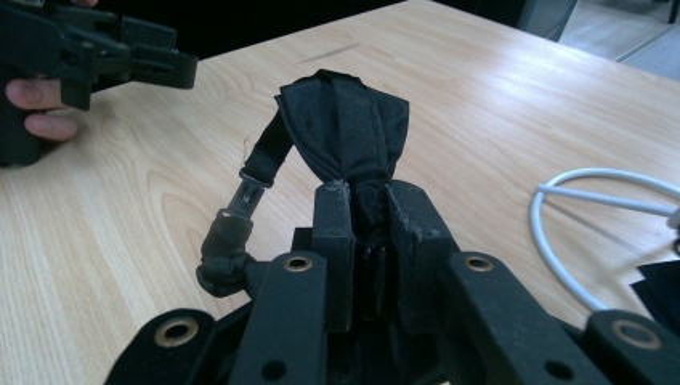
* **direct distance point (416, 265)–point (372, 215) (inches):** 0.9
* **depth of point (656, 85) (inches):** 13.7
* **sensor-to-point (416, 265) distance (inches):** 3.0
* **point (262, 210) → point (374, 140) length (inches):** 5.2
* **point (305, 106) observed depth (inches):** 4.4
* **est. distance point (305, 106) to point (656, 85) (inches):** 16.3
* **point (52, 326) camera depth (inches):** 6.6
